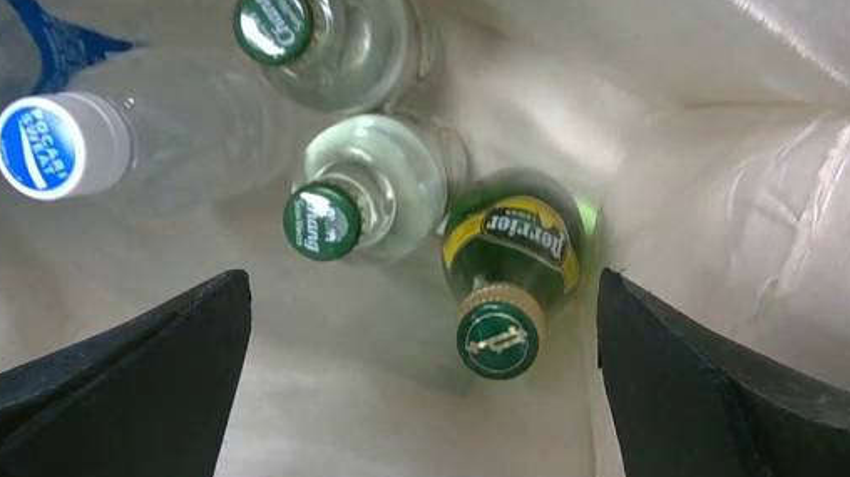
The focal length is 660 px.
**If the beverage bottle @ x=338, y=39 is nudged a bit to the left in the camera view, does the horizontal gap between it and the green Perrier bottle @ x=514, y=248 shrink?**
no

**In standard image coordinates, is the x value of the bag @ x=758, y=124 less than half the image width?**
no

**If a tape measure were stretched from the beverage bottle @ x=338, y=39 to the green Perrier bottle @ x=514, y=248, which way would it unroll in the image, left or right?**
right

**If the robot turns its camera a little to the left, does the bag @ x=758, y=124 move toward the middle of the view?**
no

